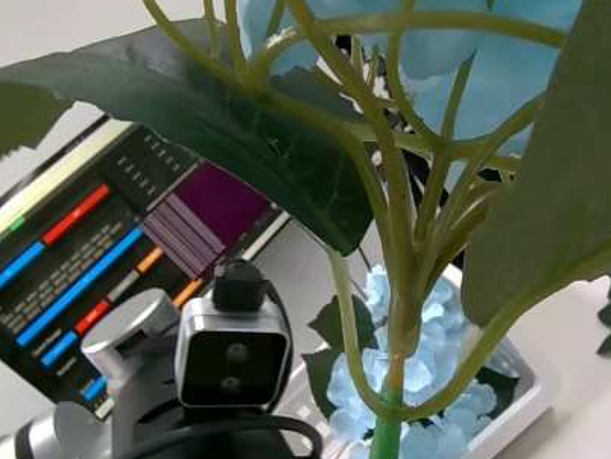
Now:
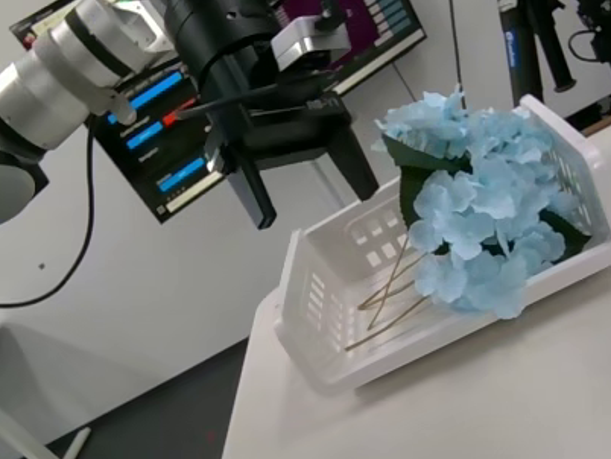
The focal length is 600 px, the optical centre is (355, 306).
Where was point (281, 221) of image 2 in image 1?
hidden
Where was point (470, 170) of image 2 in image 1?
[375, 345]
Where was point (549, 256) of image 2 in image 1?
[483, 410]
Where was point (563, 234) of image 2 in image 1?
[490, 384]
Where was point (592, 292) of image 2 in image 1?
[537, 440]
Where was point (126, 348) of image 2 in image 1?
out of view
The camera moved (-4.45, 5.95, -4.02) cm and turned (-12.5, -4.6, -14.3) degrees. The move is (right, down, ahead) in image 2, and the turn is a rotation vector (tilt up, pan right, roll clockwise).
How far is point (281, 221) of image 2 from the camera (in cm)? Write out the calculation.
Match in image 1: hidden, so can't triangulate
Depth by eye: about 257.0 cm
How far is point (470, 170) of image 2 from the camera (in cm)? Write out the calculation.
Match in image 1: (375, 345)
Lens distortion: small
Without the rotation = (375, 345) rotated by (12.5, 4.6, 14.3) degrees = (430, 224)
Shift in y = 224 - 170 = 54 px
Pixels from centre = 224 - 306 = -82 px
Depth = (focal length * move down - pixels from centre * move ahead) / shift = (600 * 5.95 - (-82) * (-4.02)) / 54 = (3570 - 329.64) / 54 = 3240.36 / 54 = 60.0 cm
